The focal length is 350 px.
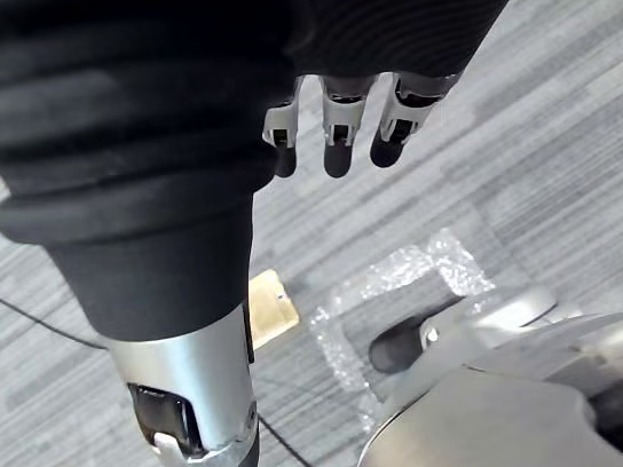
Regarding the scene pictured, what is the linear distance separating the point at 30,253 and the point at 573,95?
112.2 cm

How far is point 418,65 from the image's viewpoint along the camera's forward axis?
0.090 meters

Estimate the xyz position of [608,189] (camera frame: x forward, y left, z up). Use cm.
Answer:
(56.3, -45.3, 6.7)

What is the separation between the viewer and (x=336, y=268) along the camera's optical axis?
59.9 centimetres

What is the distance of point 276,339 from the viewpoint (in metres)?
0.604

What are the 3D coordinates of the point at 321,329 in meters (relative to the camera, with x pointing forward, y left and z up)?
(0.594, -0.017, -0.165)

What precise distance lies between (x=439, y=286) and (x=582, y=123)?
34.7 centimetres

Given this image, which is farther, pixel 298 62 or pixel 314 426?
pixel 314 426

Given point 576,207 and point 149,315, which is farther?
point 576,207

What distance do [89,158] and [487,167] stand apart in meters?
0.641

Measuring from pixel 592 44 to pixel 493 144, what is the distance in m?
0.238

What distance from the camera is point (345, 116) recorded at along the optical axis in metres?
0.157

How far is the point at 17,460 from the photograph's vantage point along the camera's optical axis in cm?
63.7

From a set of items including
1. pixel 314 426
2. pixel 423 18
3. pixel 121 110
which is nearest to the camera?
pixel 121 110

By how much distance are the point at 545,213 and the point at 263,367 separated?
52.2 centimetres

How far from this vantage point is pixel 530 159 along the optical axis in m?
0.586

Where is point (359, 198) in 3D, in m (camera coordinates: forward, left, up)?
(0.613, -0.082, 0.061)

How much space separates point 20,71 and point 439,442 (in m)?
0.173

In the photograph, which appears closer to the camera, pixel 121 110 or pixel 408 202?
pixel 121 110

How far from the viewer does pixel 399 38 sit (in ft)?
0.239

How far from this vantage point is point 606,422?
0.371 ft

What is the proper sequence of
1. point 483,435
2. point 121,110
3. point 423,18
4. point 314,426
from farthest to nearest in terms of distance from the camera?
point 314,426 > point 483,435 > point 423,18 > point 121,110

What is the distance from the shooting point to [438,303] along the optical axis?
1.848 feet
